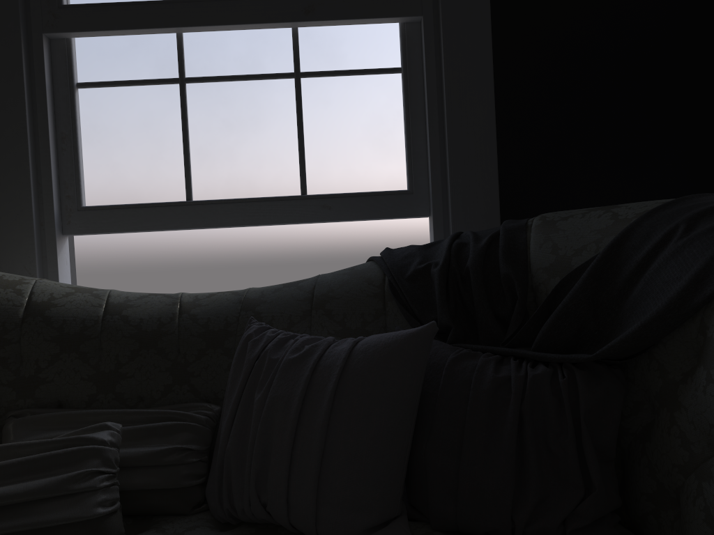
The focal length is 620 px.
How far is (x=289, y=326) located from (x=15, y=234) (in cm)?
118

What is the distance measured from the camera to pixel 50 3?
221 cm

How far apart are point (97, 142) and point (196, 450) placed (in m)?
1.35

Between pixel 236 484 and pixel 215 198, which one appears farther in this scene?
pixel 215 198

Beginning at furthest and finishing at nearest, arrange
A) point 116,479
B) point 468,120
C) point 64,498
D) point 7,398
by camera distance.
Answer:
point 468,120 > point 7,398 > point 116,479 > point 64,498

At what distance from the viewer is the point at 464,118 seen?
2.21 meters

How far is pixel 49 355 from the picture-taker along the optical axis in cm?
165

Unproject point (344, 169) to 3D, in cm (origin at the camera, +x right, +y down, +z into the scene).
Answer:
(-5, -41, 232)

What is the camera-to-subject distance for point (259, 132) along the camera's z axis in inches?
90.9

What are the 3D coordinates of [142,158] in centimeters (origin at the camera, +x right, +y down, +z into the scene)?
(-80, -45, 230)

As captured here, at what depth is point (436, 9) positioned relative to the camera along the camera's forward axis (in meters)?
2.25

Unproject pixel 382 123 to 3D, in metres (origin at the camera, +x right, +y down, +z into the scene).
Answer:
(0.10, -0.59, 2.32)

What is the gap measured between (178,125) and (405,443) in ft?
5.11

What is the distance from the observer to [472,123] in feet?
7.27

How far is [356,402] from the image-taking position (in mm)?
1292

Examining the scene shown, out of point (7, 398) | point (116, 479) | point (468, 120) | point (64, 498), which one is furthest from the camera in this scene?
point (468, 120)

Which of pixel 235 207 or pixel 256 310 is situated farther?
pixel 235 207

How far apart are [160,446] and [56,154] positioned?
1.33m

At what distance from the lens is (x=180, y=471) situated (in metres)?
1.45

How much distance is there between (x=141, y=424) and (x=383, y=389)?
65 cm

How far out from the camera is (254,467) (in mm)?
1314

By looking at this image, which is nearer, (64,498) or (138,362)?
(64,498)

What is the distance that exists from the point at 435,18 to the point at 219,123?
0.88 metres
